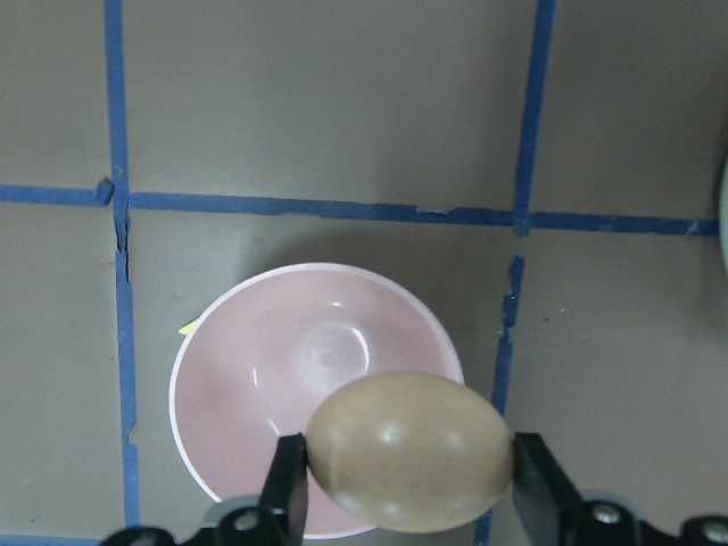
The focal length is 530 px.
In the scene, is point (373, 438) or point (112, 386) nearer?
point (373, 438)

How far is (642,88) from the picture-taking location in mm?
299

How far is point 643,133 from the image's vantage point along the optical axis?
0.304 meters

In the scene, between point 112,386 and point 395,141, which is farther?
point 112,386

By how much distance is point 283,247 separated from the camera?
317mm

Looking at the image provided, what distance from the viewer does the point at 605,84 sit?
0.978 ft

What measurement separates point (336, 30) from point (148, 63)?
10.6 cm

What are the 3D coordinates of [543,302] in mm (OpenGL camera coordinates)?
(108, -17, -325)

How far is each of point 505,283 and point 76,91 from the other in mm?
272

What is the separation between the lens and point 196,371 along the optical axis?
274 millimetres

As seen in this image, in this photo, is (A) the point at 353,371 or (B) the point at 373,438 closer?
(B) the point at 373,438

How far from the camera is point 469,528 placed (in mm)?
357

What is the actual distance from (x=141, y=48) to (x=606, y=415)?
0.358m

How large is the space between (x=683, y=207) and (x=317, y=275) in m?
0.221

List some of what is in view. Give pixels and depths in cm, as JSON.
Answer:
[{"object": "pink bowl", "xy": [246, 374], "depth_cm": 31.8}, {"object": "smooth oval egg", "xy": [408, 449], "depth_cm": 13.6}]

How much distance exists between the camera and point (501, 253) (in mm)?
319

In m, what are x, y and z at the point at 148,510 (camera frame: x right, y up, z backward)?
(-0.147, -0.158, -0.354)

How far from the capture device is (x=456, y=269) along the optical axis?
1.053 feet
